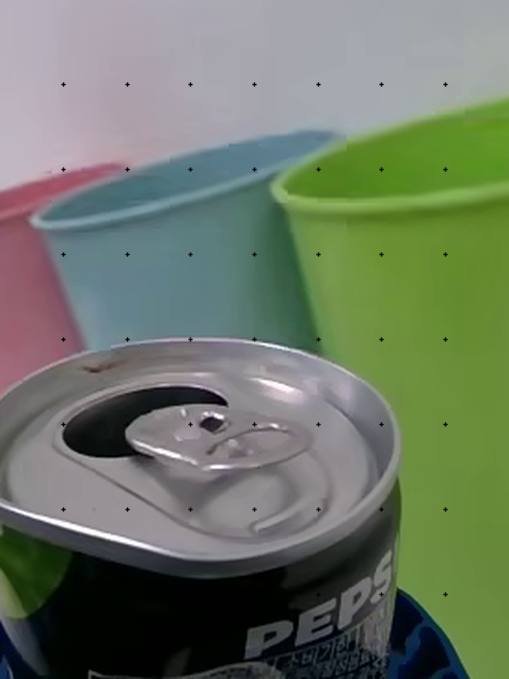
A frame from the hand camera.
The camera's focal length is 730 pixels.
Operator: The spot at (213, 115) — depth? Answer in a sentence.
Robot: The camera is separated from the spot at (213, 115) by 47 cm.
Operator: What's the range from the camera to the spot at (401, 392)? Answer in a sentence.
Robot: The spot at (401, 392) appears at a camera distance of 24 cm.
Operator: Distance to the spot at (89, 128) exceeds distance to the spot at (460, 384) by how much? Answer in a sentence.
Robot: From the camera, the spot at (89, 128) is more distant than the spot at (460, 384) by 33 cm.
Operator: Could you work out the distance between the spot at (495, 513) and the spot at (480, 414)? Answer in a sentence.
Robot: From the spot at (495, 513) to the spot at (480, 414) it is 4 cm.
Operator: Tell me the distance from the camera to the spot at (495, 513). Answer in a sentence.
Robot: The camera is separated from the spot at (495, 513) by 24 cm.
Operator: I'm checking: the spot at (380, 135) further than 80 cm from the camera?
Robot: No.
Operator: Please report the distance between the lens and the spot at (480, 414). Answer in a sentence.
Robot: The spot at (480, 414) appears at a camera distance of 23 cm.
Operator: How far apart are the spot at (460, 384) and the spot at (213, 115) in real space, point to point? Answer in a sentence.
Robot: distance from the spot at (460, 384) to the spot at (213, 115) is roughly 31 cm
